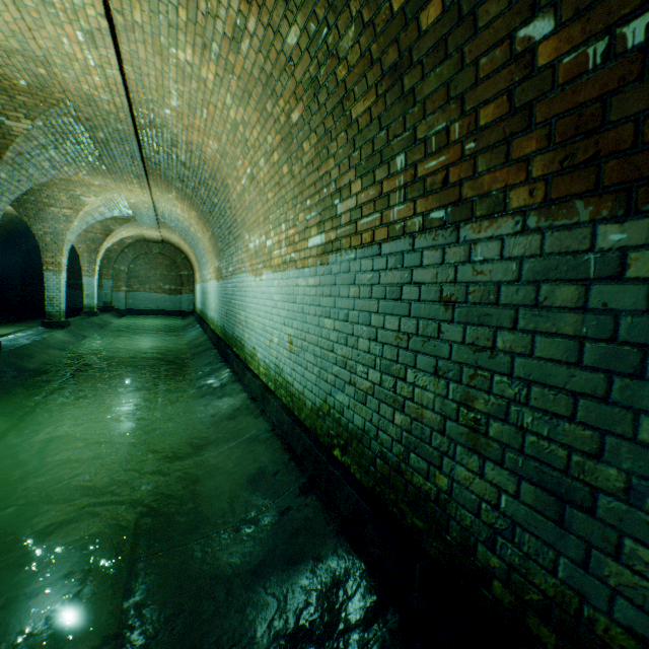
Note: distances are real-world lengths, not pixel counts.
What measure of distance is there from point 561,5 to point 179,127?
5.63 m

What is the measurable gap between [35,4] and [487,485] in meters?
5.59

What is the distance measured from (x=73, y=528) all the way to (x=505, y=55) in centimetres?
410

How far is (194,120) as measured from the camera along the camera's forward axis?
4770mm

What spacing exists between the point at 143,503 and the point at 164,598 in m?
1.07

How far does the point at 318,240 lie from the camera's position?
9.63 ft

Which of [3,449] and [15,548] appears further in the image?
[3,449]

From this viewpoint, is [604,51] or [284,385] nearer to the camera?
[604,51]

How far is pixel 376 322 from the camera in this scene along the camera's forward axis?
2123 mm

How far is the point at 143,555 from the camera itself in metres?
2.27

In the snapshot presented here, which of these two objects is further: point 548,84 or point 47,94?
point 47,94

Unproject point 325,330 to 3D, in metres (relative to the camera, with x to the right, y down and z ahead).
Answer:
(0.00, 0.05, 2.85)

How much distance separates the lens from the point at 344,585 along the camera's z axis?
181cm

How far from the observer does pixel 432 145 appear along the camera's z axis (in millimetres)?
1622

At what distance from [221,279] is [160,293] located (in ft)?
46.9

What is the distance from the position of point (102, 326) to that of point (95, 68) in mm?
12074

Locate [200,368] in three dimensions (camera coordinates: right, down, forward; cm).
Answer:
(-279, 99, 729)

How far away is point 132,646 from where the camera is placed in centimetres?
169

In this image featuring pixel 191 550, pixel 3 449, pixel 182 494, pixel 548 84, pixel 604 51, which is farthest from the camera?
pixel 3 449

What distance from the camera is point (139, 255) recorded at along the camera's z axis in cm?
2002

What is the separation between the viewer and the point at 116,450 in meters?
3.94

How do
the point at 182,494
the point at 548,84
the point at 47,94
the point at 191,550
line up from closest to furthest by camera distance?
1. the point at 548,84
2. the point at 191,550
3. the point at 182,494
4. the point at 47,94

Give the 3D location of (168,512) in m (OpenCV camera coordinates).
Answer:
(-1.30, 1.57, 2.71)
